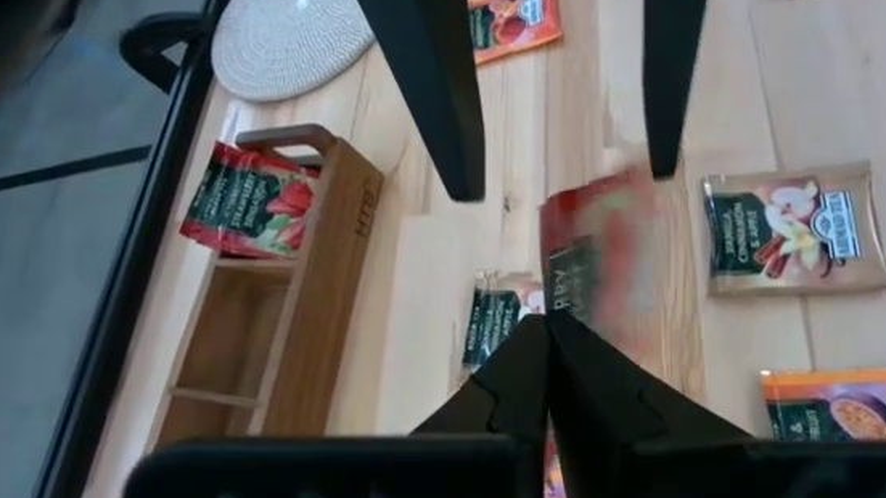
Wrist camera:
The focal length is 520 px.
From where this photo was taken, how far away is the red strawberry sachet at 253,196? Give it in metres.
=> 0.315 metres
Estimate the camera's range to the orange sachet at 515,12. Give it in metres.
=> 0.371 metres
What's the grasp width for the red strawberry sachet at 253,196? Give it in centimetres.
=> 6.7 centimetres
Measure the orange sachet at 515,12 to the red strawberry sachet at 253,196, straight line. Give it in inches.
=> 8.6 inches
